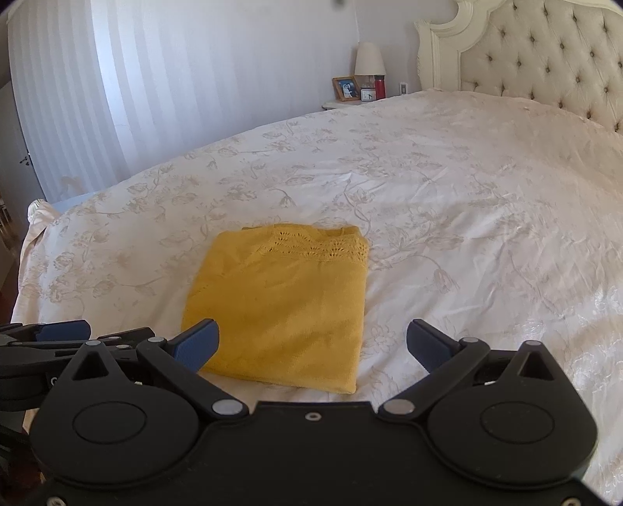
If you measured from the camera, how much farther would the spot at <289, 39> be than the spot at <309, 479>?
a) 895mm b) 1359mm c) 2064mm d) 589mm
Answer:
b)
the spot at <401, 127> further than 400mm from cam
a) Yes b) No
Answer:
a)
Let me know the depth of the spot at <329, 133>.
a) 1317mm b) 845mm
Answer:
b)
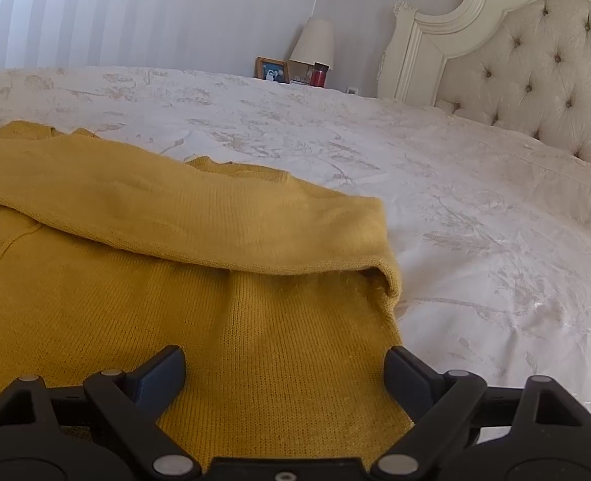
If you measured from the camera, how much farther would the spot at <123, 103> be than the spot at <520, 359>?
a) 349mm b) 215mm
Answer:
a)
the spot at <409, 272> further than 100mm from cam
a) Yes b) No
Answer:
a)
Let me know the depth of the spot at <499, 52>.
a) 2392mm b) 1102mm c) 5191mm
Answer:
b)
